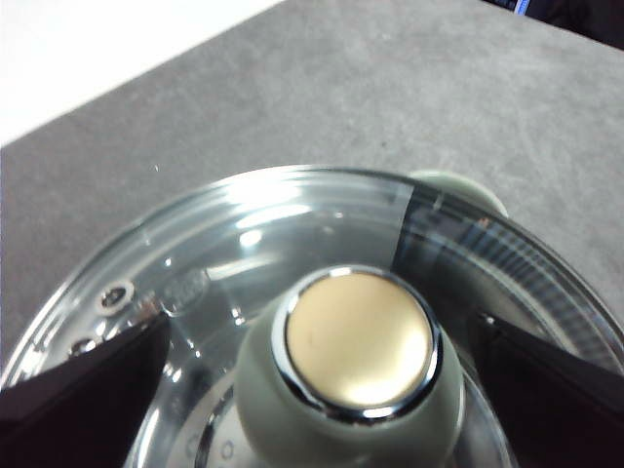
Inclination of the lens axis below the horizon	52 degrees
